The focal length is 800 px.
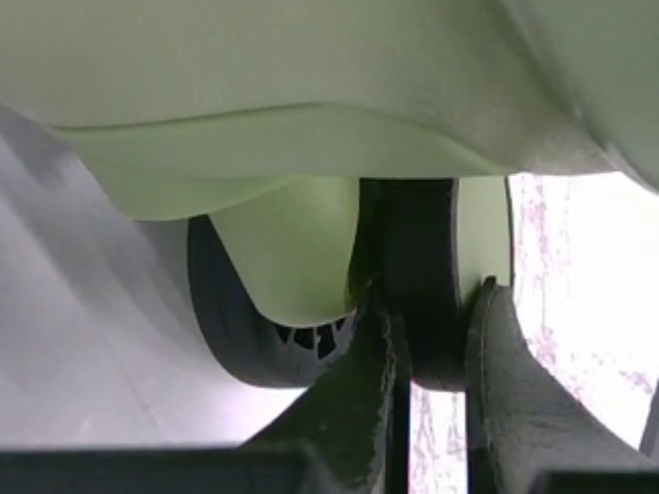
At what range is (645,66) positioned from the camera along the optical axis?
0.074m

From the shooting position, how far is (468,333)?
11.9 cm

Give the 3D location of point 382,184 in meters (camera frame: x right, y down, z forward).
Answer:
(0.008, -0.010, 0.124)

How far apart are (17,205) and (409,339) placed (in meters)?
0.066

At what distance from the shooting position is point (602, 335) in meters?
0.358

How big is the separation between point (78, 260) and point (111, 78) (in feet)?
0.173

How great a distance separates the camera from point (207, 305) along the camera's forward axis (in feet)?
0.523

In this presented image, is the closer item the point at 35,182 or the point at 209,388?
the point at 35,182

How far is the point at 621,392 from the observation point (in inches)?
14.83

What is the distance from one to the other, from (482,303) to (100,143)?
0.063 meters

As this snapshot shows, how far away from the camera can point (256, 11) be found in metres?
0.083

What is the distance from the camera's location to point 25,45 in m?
0.096

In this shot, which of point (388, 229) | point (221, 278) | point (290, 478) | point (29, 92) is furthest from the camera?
point (221, 278)

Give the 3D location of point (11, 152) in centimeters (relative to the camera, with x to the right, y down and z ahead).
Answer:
(-4.9, -1.5, 13.3)

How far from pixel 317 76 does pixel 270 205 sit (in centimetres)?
3.2

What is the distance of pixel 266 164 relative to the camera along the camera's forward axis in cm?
10.4

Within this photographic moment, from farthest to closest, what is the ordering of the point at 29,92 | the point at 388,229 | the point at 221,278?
the point at 221,278 → the point at 388,229 → the point at 29,92

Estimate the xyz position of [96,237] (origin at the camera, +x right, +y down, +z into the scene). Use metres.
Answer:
(-0.039, -0.002, 0.145)

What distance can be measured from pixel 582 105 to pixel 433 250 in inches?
1.74

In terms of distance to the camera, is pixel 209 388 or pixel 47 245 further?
pixel 209 388

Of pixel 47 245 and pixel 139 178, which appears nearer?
pixel 139 178

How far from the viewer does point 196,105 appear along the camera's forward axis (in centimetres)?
9.7

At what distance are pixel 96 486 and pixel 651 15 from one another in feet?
0.194
